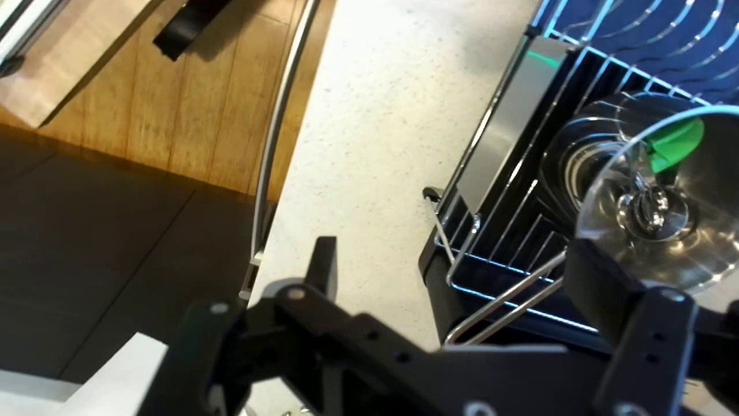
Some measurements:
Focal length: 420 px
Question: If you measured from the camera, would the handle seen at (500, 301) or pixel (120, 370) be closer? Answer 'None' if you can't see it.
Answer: Of the two, the handle seen at (500, 301) and pixel (120, 370), the one nearest the camera is the handle seen at (500, 301).

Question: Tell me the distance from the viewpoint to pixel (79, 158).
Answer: The distance between the camera and pixel (79, 158) comes out to 139.6 centimeters.

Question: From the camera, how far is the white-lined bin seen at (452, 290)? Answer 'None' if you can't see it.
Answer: None

